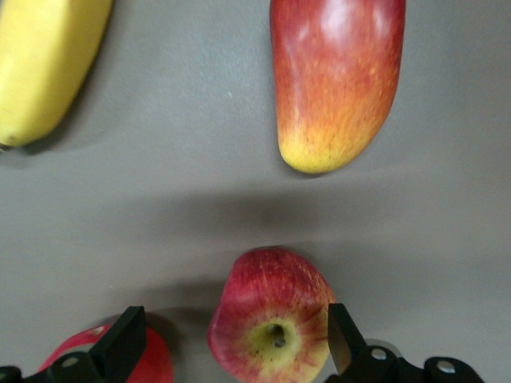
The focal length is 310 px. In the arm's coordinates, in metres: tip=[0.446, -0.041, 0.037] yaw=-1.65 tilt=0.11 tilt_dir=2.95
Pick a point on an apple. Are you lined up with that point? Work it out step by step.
Apple: at (271, 318)
Spot straight below the gripper: (238, 311)
Offset right in the image ≈ 0.018 m
Offset up in the image ≈ 0.004 m
Image right, in the arm's axes = (cos(yaw), sin(yaw)) = (cos(-1.65), sin(-1.65)) = (-0.079, -0.997)
Image up, in the arm's axes = (-sin(yaw), cos(yaw)) = (0.997, -0.079)
Move = offset right × image right + offset up × image up = 0.018 × (-0.079, -0.997) + 0.004 × (0.997, -0.079) = (0.003, -0.018) m
New position = tip + move = (0.446, -0.041) + (0.003, -0.018) = (0.449, -0.059) m
Distance to move = √(0.003² + (-0.018)²) = 0.018 m
Lined up (within 0.02 m)? 0.018 < 0.02, so yes
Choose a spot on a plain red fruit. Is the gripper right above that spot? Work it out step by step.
Plain red fruit: at (155, 365)
Spot straight below the gripper: (238, 311)
Offset right in the image ≈ -0.051 m
Offset up in the image ≈ -0.039 m
Image right, in the arm's axes = (cos(yaw), sin(yaw)) = (cos(-1.65), sin(-1.65)) = (-0.079, -0.997)
Image up, in the arm's axes = (-sin(yaw), cos(yaw)) = (0.997, -0.079)
Move = offset right × image right + offset up × image up = -0.051 × (-0.079, -0.997) + (-0.039) × (0.997, -0.079) = (-0.035, 0.054) m
New position = tip + move = (0.446, -0.041) + (-0.035, 0.054) = (0.411, 0.013) m
Distance to move = √((-0.035)² + 0.054²) = 0.064 m
Lined up (within 0.02 m)? 0.064 ≥ 0.02, so no
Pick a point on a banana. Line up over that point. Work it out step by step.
Banana: at (44, 67)
Spot straight below the gripper: (238, 311)
Offset right in the image ≈ -0.093 m
Offset up in the image ≈ 0.128 m
Image right, in the arm's axes = (cos(yaw), sin(yaw)) = (cos(-1.65), sin(-1.65)) = (-0.079, -0.997)
Image up, in the arm's axes = (-sin(yaw), cos(yaw)) = (0.997, -0.079)
Move = offset right × image right + offset up × image up = -0.093 × (-0.079, -0.997) + 0.128 × (0.997, -0.079) = (0.135, 0.083) m
New position = tip + move = (0.446, -0.041) + (0.135, 0.083) = (0.581, 0.042) m
Distance to move = √(0.135² + 0.083²) = 0.158 m
Lined up already (within 0.02 m)? 0.158 ≥ 0.02, so no
